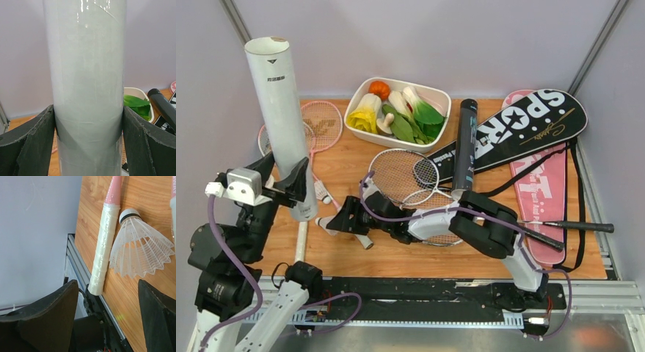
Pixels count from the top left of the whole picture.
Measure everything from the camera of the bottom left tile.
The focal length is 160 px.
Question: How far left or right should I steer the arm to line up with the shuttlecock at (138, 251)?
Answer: right 4.2 cm

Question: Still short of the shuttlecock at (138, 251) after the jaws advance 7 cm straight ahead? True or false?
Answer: false

